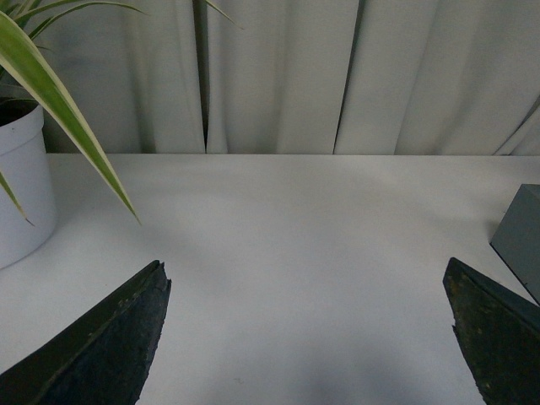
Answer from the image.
Which way is the white pot @ (23, 158) from the fingertips, left or right, and how far? I need it in centimeters. Just about 22.7 cm left.
In gripper-forward terms, how far away is the white pot @ (23, 158) from the tips? I need it in centimeters. Close to 19.8 cm.
